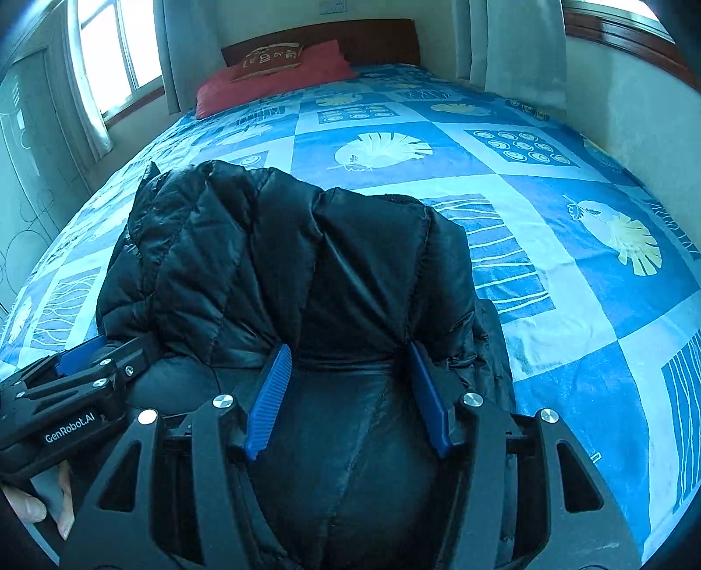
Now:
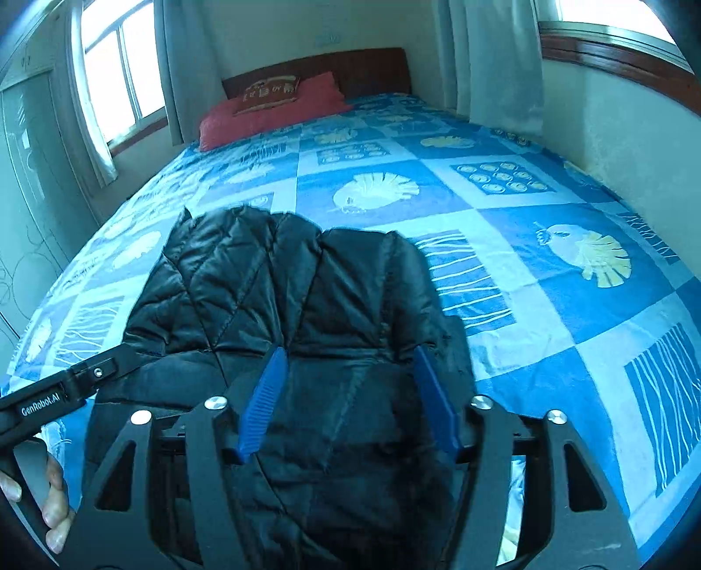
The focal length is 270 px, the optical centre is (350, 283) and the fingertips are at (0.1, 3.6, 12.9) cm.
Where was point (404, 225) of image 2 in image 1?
[417, 185]
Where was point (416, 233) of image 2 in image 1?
[432, 194]
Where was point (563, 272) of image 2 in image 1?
[599, 253]
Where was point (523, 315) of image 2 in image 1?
[562, 300]
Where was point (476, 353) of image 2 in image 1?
[511, 346]
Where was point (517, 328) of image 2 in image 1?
[556, 315]
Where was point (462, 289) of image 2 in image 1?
[491, 263]
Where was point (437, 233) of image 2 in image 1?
[456, 196]
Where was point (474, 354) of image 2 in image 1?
[509, 348]
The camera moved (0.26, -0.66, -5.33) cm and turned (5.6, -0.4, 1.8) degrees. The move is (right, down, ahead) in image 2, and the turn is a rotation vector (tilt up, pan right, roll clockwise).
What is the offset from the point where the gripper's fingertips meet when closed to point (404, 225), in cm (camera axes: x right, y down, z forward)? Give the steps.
Same point in image 1: (417, 185)
Lens distortion: too large to triangulate
Estimated depth ≈ 32.6 cm
Right of the camera ≈ 6.6 cm
Down from the camera ≈ -7.2 cm
From the fingertips = (right, down, depth) - fingertips = (6.6, -7.2, 32.6) - (0.1, 3.6, 12.9) = (6.5, -10.8, 19.7) cm
Between the fingers? no
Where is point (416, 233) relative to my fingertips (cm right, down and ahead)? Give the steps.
Same point in image 1: (432, 194)
Lens distortion: too large to triangulate
Estimated depth ≈ 30.7 cm
Right of the camera ≈ 7.7 cm
Down from the camera ≈ -5.9 cm
From the fingertips = (right, down, depth) - fingertips = (7.7, -5.9, 30.7) - (0.1, 3.6, 12.9) = (7.6, -9.5, 17.8) cm
Between the fingers? no
